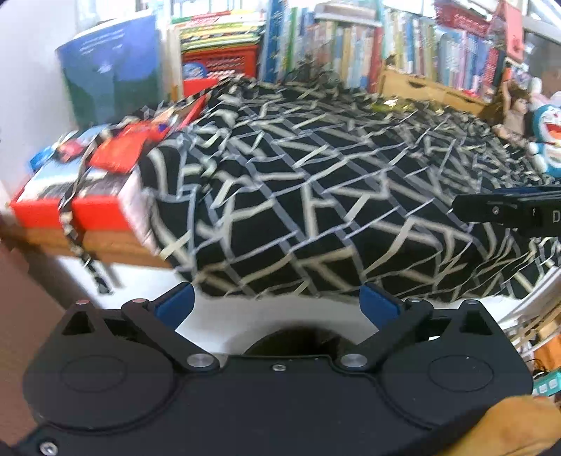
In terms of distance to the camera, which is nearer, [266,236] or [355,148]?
[266,236]

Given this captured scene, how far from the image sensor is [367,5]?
0.55 metres

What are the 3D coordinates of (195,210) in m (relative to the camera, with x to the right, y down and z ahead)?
(-0.095, -0.013, 0.289)

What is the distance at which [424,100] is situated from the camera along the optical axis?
2.275 feet

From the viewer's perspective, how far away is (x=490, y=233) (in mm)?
305

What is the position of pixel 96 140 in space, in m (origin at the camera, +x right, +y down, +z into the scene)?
(-0.261, -0.117, 0.297)

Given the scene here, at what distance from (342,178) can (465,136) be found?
0.50 meters

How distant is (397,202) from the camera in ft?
1.12

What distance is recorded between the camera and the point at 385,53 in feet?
2.12

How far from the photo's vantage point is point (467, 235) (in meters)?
0.30

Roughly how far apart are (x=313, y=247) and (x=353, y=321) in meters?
0.30

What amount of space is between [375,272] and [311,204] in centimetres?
11.8

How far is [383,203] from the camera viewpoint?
1.104 feet

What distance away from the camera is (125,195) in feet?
0.74

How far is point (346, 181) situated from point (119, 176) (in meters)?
0.31

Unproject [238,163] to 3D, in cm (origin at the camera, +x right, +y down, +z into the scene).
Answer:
(-6.0, -8.7, 38.6)

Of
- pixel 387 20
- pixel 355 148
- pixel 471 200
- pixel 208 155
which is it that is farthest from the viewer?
pixel 387 20

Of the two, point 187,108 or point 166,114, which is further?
point 187,108

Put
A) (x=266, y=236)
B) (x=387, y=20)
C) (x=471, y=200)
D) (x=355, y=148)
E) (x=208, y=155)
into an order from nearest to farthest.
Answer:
(x=471, y=200) → (x=266, y=236) → (x=208, y=155) → (x=355, y=148) → (x=387, y=20)

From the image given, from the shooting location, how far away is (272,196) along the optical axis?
1.106 ft

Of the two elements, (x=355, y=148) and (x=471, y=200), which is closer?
(x=471, y=200)

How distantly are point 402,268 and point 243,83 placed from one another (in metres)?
0.56

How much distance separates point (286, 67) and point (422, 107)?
0.43m
